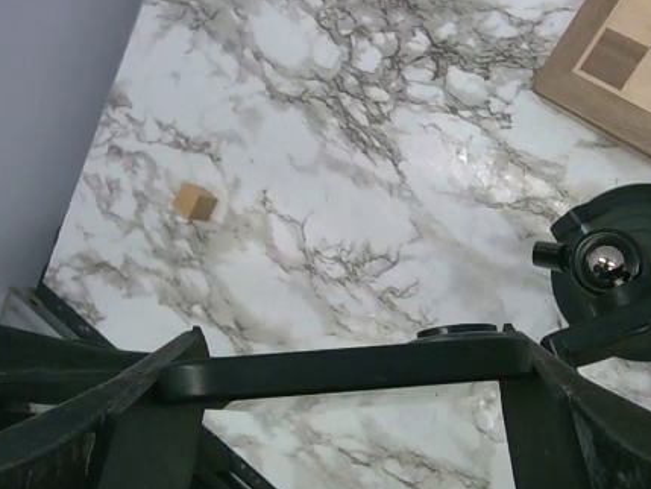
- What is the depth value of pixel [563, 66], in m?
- Approximately 0.381 metres
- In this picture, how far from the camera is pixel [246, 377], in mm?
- Approximately 106 millimetres
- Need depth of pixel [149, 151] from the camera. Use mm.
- Approximately 627 millimetres
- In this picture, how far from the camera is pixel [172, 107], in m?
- Approximately 0.613 metres
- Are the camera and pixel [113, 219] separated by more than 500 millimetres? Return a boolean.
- True
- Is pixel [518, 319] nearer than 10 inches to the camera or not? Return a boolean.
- False
